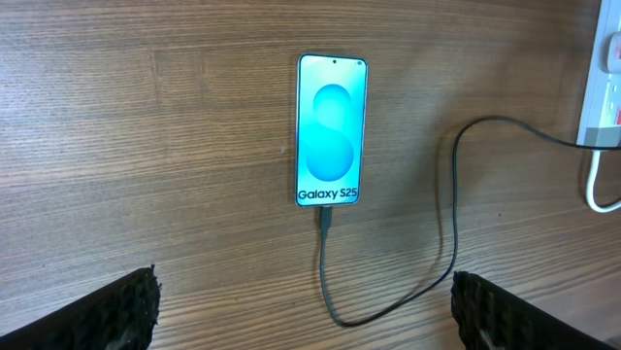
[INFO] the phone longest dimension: 5.7 inches
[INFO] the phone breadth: 2.7 inches
